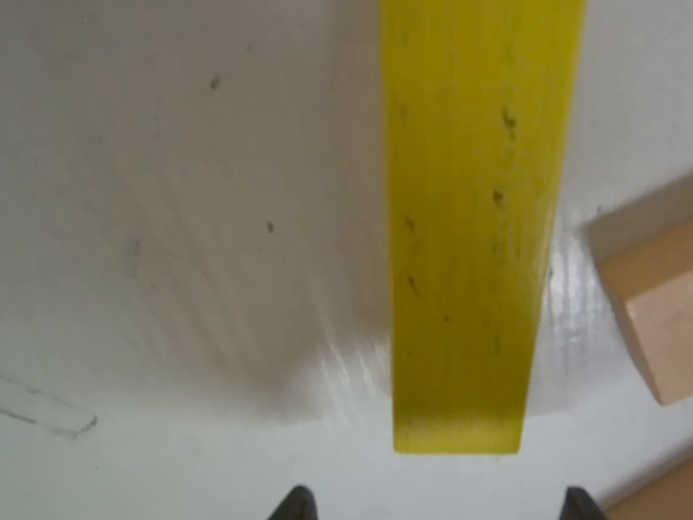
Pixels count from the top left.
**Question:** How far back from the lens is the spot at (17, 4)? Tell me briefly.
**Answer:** Maybe 8.2 centimetres.

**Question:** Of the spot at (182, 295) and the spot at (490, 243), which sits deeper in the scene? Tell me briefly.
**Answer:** The spot at (182, 295) is more distant.

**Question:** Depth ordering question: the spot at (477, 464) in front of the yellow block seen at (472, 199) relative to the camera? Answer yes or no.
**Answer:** no

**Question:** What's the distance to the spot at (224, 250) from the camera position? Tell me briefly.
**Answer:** 9.4 centimetres.

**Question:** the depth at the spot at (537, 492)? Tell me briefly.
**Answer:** I'd say 11.2 centimetres.

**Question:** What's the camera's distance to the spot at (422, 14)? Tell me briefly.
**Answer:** Somewhere near 5.8 centimetres.

